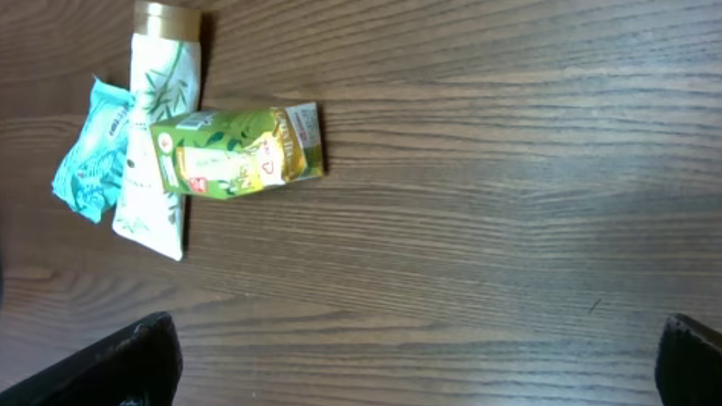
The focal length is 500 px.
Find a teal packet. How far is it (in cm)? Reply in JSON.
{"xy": [86, 183], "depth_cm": 44.0}
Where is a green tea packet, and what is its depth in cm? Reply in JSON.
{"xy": [231, 153], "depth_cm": 34.4}
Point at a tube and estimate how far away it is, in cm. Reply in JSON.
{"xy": [167, 60], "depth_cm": 39.0}
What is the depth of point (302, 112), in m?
0.345
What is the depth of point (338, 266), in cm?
36.7
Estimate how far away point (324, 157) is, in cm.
36.9
